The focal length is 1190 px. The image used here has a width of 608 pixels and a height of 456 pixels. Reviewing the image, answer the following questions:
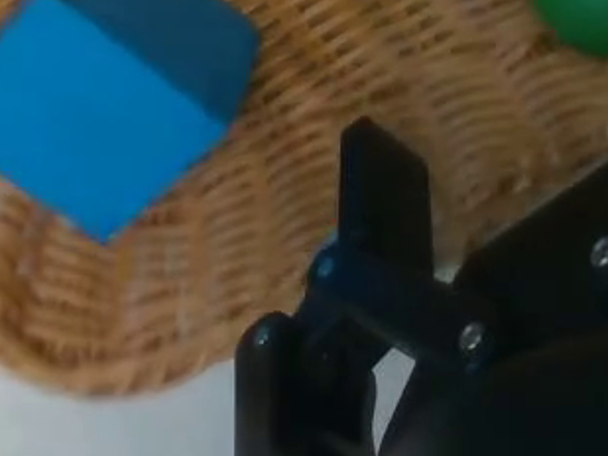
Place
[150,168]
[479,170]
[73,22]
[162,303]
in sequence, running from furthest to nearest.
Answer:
[162,303], [479,170], [150,168], [73,22]

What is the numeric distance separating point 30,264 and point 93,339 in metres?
0.03

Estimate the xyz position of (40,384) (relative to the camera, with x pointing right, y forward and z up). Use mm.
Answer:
(-72, 340, -43)

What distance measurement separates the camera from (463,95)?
312 millimetres

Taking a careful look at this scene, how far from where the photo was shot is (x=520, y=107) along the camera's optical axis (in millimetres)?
303

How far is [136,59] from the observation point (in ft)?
0.88

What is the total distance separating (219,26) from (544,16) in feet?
0.27

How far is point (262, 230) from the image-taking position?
0.33 m

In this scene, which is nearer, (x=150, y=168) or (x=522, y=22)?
(x=150, y=168)

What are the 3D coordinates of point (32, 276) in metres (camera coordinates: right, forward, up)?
(-0.075, 0.342, -0.013)

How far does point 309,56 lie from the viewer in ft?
1.05

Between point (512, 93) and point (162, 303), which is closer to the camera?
point (512, 93)

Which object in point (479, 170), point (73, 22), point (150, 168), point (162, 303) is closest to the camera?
point (73, 22)

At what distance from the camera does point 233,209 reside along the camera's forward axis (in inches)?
13.45

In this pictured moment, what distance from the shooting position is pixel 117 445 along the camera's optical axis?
0.44 m

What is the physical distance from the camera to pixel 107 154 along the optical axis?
0.28 m

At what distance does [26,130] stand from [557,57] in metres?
0.13

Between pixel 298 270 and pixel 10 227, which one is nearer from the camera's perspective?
pixel 298 270

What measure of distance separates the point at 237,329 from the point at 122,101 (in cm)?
7.4

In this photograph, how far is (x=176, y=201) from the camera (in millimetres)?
351

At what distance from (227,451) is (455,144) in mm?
171

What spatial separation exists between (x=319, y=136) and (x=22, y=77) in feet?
0.29

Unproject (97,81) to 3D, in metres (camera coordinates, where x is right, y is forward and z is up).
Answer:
(-0.046, 0.272, 0.033)
